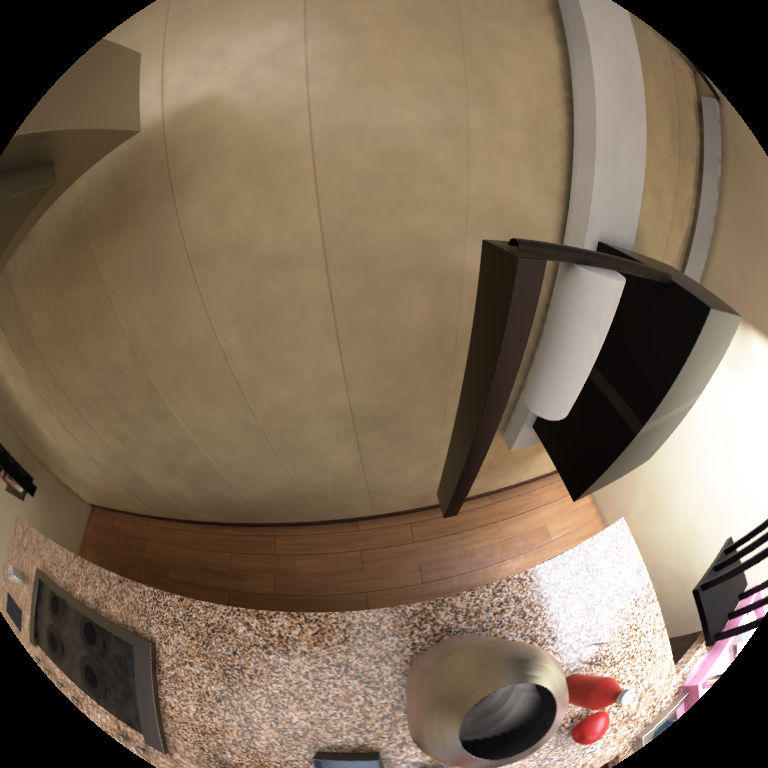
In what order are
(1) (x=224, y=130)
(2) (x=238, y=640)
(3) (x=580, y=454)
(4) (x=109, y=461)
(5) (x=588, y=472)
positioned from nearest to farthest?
(1) (x=224, y=130)
(2) (x=238, y=640)
(5) (x=588, y=472)
(3) (x=580, y=454)
(4) (x=109, y=461)

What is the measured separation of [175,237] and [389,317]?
1.858ft

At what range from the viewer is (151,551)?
1.16 meters

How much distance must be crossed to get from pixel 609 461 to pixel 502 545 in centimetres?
108.3

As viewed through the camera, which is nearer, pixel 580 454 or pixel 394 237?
pixel 394 237

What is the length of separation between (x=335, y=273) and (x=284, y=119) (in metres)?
0.37

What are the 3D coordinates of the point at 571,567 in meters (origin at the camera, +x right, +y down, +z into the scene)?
(0.497, 0.487, 0.471)

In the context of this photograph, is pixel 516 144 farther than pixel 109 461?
No

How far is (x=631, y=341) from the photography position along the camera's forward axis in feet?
1.41

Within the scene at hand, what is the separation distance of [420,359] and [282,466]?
70.8cm

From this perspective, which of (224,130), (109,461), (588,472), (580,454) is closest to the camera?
(224,130)

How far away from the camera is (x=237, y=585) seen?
3.691 ft

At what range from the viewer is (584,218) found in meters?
0.43

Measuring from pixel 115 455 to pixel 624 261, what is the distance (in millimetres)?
1914

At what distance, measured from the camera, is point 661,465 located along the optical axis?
2.735 ft

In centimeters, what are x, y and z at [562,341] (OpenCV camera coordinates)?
(25.5, -6.1, 32.2)

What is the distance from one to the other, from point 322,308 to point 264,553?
1.52 m

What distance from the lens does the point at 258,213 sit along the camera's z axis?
43.6 centimetres

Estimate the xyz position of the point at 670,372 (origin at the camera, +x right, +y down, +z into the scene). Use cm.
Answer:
(58.9, -2.4, 32.6)

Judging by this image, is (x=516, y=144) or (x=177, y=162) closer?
(x=177, y=162)

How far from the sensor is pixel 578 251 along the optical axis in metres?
0.24

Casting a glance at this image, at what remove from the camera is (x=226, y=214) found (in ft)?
1.38

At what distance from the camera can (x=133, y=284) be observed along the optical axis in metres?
0.45
